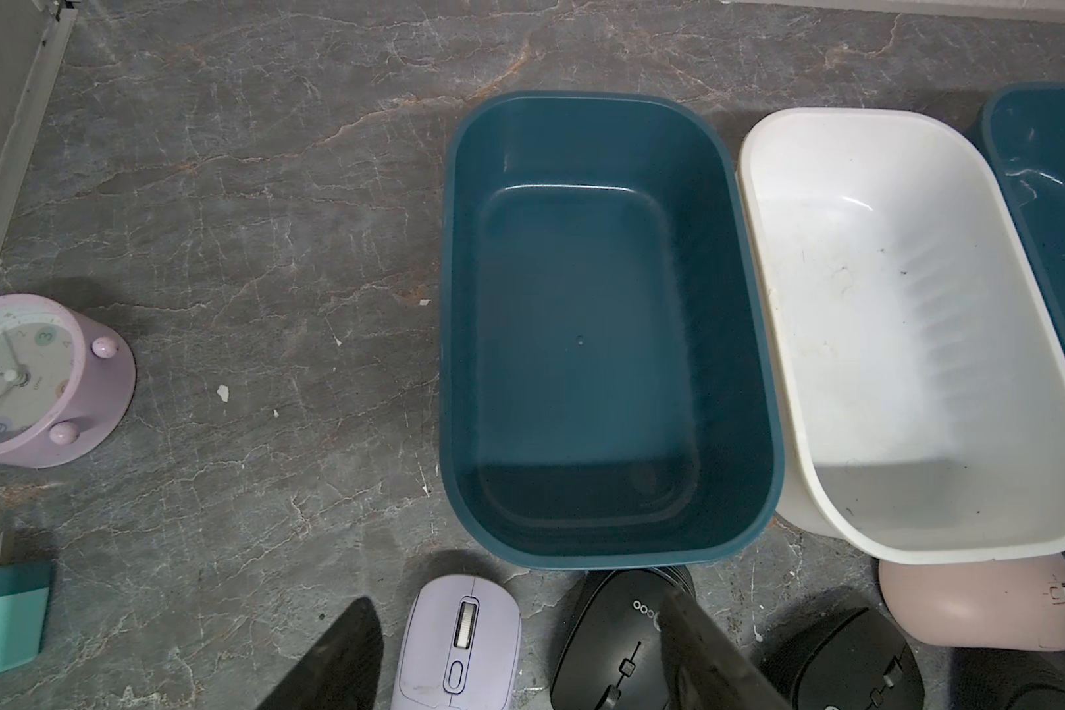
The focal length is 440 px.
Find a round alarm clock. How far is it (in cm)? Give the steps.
Position in the image: (20, 377)
Endpoints: (11, 464), (30, 295)
Size in the image = √((30 − 11)² + (464 − 295)²) = 170 px
Actual size ≈ 8.4 cm
Depth = focal length × actual size ÷ size in the image = 440 × 8.4 ÷ 170 = 21.7 cm
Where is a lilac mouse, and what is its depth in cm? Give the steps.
Position in the image: (464, 632)
Endpoints: (396, 677), (510, 699)
Size in the image = √((510 − 396)² + (699 − 677)²) = 116 px
Actual size ≈ 5.5 cm
Depth = focal length × actual size ÷ size in the image = 440 × 5.5 ÷ 116 = 20.9 cm
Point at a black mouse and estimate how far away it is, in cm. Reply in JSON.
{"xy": [846, 673], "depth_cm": 22.5}
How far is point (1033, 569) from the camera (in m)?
0.237
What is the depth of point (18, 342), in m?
0.242
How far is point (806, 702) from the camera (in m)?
0.218
